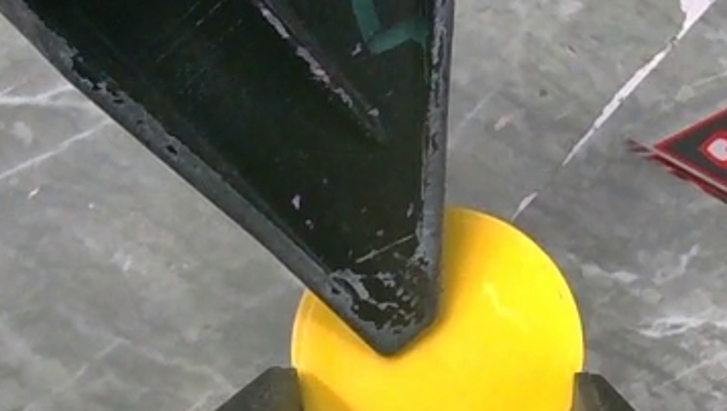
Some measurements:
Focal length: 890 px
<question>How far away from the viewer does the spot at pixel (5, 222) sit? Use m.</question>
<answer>0.305 m</answer>
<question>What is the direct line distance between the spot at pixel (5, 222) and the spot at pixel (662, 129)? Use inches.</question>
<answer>8.9 in</answer>
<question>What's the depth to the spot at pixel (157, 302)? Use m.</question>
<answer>0.291 m</answer>
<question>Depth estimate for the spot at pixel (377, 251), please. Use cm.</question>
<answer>13.9 cm</answer>
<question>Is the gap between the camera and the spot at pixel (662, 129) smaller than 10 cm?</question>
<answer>no</answer>
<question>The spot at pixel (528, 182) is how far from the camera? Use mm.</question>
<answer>301 mm</answer>
